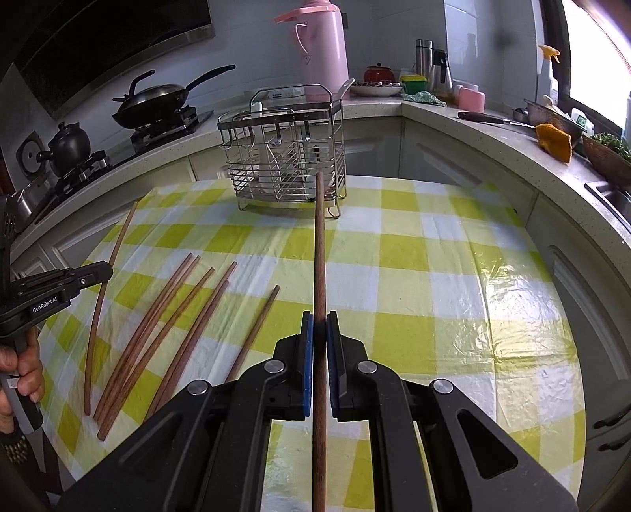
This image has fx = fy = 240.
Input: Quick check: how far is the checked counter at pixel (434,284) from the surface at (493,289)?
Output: around 7.4 cm
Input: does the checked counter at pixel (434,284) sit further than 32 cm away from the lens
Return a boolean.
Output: false
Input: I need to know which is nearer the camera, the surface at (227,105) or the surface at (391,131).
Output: the surface at (391,131)
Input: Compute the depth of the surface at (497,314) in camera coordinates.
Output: around 19.4 cm
